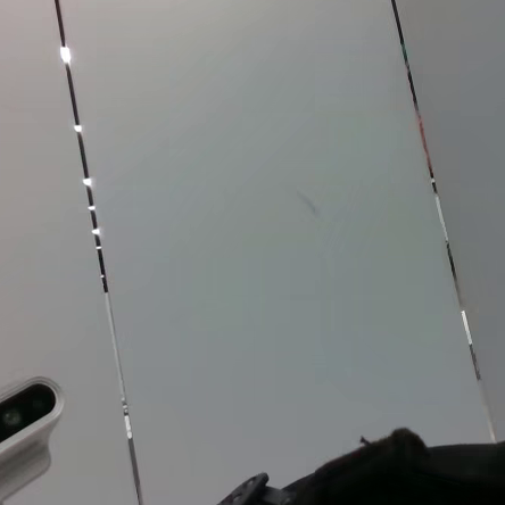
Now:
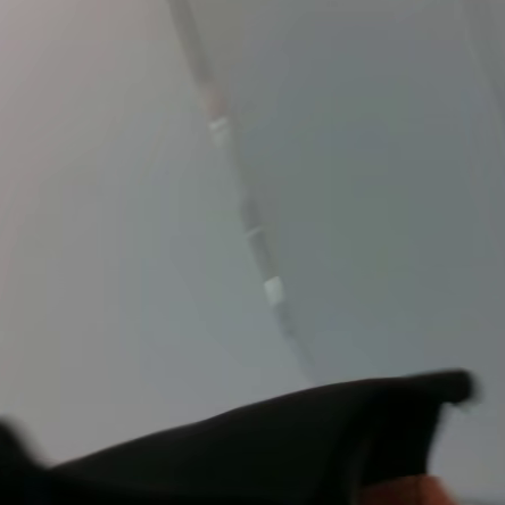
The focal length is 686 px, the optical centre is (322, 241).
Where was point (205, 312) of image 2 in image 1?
[400, 338]
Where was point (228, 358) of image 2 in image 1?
[416, 387]
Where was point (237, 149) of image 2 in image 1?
[452, 186]
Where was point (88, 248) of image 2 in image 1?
[305, 262]
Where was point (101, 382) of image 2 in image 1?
[300, 387]
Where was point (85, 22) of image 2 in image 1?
[331, 57]
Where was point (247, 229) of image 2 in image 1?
[450, 264]
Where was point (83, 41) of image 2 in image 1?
[327, 75]
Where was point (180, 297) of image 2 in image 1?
[379, 320]
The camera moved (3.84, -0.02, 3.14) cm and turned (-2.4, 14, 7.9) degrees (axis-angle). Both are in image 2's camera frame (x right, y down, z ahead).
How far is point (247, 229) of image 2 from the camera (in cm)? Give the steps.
Match in image 1: (450, 264)
Lens distortion: small
With the camera's turn undone = (450, 264) rotated by (2.4, -14, -7.9) degrees = (281, 229)
Shift in x = 281 − 247 = 34 px
Pixels from centre = 281 − 322 = -41 px
Depth = (focal length × move right − pixels from centre × move ahead) ÷ shift = (686 × 3.84 − (-41) × 3.14) ÷ 34 = (2634.24 − (-128.74)) ÷ 34 = 2762.98 ÷ 34 = 81.3 cm
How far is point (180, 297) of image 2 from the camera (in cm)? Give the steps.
Match in image 1: (379, 320)
Lens distortion: small
With the camera's turn undone = (379, 320) rotated by (2.4, -14, -7.9) degrees = (219, 294)
Shift in x = 219 − 180 = 39 px
Pixels from centre = 219 − 322 = -103 px
Depth = (focal length × move right − pixels from centre × move ahead) ÷ shift = (686 × 3.84 − (-103) × 3.14) ÷ 39 = (2634.24 − (-323.42)) ÷ 39 = 2957.66 ÷ 39 = 75.8 cm
